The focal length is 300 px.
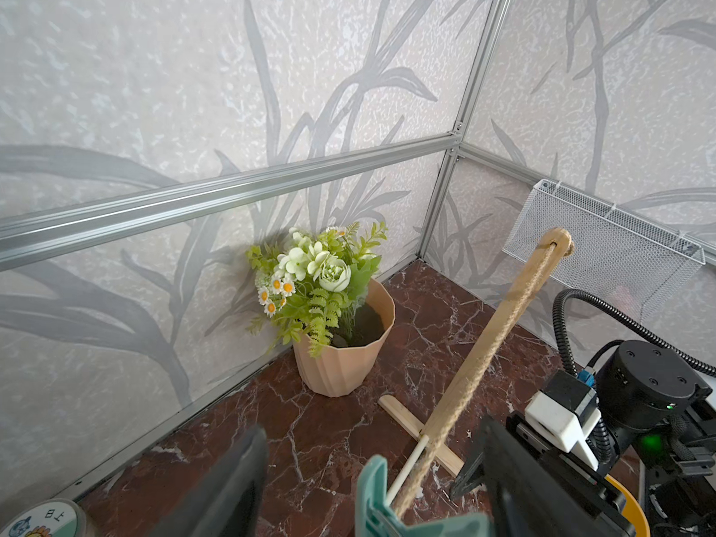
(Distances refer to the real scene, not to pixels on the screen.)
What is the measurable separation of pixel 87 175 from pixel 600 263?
38.66 inches

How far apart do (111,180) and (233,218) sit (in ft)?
0.51

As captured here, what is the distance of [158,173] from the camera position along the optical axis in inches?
14.47

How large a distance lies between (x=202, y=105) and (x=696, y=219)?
0.95m

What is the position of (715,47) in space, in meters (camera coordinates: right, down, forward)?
(0.660, -0.382, 0.510)

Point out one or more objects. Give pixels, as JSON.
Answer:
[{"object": "teal clothespin", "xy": [378, 504]}]

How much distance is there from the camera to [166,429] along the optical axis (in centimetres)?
54.9

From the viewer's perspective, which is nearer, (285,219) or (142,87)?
(142,87)

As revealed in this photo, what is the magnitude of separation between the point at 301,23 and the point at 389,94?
9.41 inches

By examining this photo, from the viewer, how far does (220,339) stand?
0.58m

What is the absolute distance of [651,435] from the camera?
0.28 m

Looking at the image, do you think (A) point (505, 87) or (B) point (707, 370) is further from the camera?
(A) point (505, 87)

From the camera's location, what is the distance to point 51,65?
26.8cm

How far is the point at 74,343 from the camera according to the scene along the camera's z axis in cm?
39.3

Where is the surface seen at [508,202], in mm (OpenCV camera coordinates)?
(442, -181, 850)

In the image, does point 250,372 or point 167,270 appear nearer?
point 167,270

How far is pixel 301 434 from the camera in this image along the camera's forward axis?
22.27 inches

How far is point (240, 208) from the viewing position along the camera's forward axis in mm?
476
